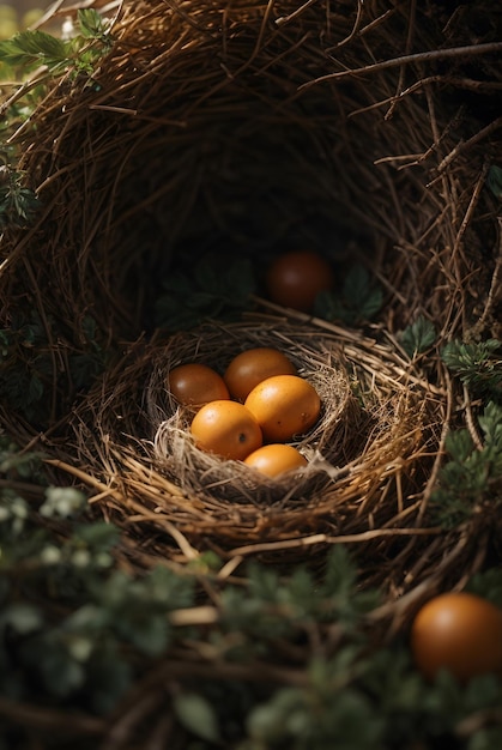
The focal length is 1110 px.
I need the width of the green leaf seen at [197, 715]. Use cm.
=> That'd be about 1.1 cm.
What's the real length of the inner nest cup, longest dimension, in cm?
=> It comes to about 14.7 cm.
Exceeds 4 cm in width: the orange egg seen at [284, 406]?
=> No
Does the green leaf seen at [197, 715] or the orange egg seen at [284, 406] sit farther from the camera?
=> The orange egg, by depth.
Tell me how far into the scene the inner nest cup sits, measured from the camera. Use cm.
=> 45.0 cm or so.
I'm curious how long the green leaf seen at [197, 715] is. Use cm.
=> 1.9 cm.
